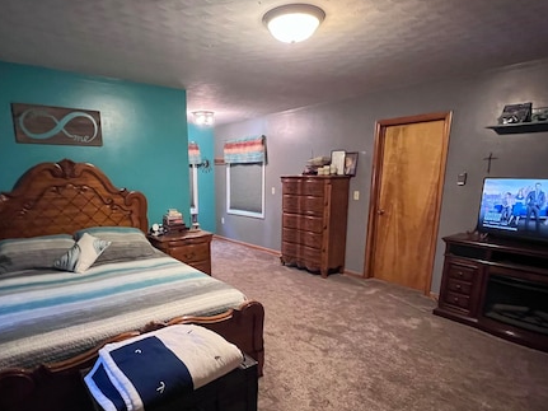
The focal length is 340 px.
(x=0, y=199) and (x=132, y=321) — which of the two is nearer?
(x=132, y=321)

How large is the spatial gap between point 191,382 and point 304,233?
3552mm

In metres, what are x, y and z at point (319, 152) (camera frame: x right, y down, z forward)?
(0.63, -0.73, 5.01)

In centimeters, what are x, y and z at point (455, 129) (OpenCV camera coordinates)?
(184, -74, 373)

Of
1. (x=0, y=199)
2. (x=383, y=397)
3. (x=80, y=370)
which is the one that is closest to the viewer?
(x=80, y=370)

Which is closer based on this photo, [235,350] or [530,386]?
[235,350]

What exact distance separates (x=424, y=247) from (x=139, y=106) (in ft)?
11.8

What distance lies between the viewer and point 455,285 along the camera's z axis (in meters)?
3.25

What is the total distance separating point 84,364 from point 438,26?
115 inches

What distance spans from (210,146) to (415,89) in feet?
13.1

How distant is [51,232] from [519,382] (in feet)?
13.2

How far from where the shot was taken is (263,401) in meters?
1.97

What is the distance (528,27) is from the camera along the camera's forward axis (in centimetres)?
254

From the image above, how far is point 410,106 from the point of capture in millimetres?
4063

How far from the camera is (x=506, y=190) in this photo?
312cm

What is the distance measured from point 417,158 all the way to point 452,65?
1.02 m

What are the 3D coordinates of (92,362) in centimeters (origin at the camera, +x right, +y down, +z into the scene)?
(-88, 75, 146)

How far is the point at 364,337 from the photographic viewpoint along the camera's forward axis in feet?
9.37

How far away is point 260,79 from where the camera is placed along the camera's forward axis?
11.9 feet

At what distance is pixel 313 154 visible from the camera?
511 cm

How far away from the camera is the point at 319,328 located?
118 inches

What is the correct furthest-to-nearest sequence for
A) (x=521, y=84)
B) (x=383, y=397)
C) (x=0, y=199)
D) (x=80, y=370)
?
(x=521, y=84) > (x=0, y=199) > (x=383, y=397) > (x=80, y=370)

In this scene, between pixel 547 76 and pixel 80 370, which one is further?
pixel 547 76
